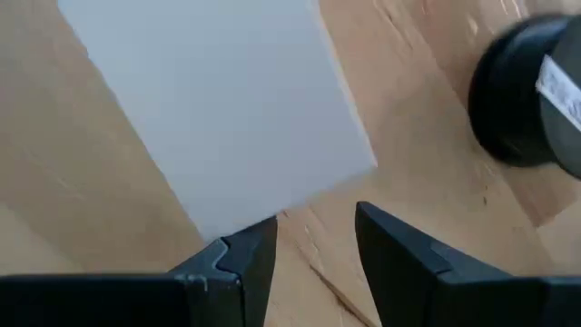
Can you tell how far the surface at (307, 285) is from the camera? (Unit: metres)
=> 0.140 metres
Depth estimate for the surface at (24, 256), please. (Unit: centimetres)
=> 12.3 centimetres
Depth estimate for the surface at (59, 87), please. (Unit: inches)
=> 4.4 inches
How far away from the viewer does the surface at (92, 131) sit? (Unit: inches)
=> 4.5 inches
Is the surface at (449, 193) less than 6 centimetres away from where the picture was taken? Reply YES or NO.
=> NO
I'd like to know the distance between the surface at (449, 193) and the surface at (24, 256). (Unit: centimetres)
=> 18.9 centimetres
